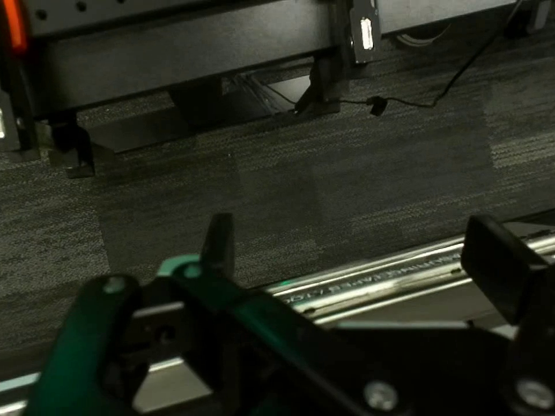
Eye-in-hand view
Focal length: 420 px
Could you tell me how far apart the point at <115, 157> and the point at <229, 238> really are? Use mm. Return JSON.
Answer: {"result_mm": 1020}
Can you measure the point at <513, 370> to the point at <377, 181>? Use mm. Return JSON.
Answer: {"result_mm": 1097}
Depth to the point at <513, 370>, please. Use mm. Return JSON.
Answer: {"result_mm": 72}
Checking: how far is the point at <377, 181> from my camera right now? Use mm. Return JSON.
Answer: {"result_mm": 1140}
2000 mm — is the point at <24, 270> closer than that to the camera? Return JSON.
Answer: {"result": true}
